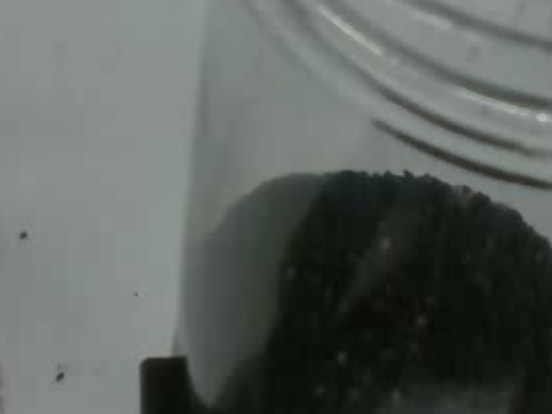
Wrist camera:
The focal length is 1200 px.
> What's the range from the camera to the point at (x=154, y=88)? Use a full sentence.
Relative to the camera, the point at (x=154, y=88) sits at a depth of 44.6 centimetres.
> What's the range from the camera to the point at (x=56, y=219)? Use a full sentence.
Relative to the camera, the point at (x=56, y=219) sits at a depth of 40.5 centimetres.
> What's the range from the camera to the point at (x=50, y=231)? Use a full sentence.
Relative to the camera, the point at (x=50, y=231) sits at a depth of 40.1 centimetres.
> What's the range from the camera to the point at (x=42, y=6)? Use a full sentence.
Relative to the camera, the point at (x=42, y=6) sits at a depth of 46.6 centimetres.
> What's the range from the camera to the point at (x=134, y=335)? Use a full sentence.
Relative to the camera, the point at (x=134, y=335) sits at a depth of 38.0 centimetres.
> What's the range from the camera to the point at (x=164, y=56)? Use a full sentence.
Relative to the camera, the point at (x=164, y=56) sits at a depth of 45.7 centimetres.
